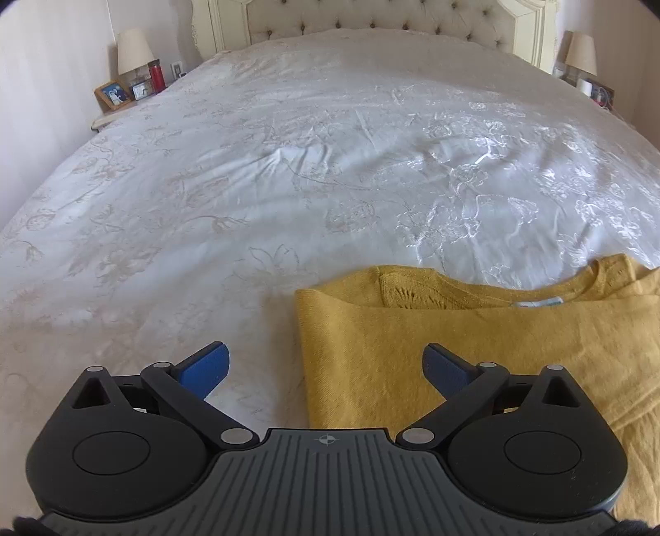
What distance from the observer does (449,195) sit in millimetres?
305

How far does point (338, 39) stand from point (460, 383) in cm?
123.2

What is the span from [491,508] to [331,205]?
286 mm

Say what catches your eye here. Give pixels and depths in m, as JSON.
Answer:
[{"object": "lamp", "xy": [135, 52], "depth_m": 0.913}, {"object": "tufted headboard", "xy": [372, 16], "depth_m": 0.950}, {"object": "white embroidered bedspread", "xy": [289, 186], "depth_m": 0.325}, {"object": "red bottle", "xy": [157, 76], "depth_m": 0.970}]

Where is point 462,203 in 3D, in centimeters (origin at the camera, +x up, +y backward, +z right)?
(7.5, -29.4, 14.2)

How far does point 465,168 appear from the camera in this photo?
34.5cm

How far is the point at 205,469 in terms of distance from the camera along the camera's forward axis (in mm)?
49

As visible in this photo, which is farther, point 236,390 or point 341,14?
point 341,14

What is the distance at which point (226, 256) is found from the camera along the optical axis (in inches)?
10.09

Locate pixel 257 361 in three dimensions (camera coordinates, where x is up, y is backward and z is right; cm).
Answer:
(-5.7, -19.2, -4.6)

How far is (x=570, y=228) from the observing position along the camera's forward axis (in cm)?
26.5

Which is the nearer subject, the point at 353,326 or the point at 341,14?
the point at 353,326

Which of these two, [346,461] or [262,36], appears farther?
[262,36]

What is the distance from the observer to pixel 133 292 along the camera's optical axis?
0.767 ft

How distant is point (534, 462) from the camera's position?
0.043 m

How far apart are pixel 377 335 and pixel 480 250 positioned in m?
0.132

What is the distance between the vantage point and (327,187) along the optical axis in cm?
32.2

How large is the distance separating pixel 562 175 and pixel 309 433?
0.498 m
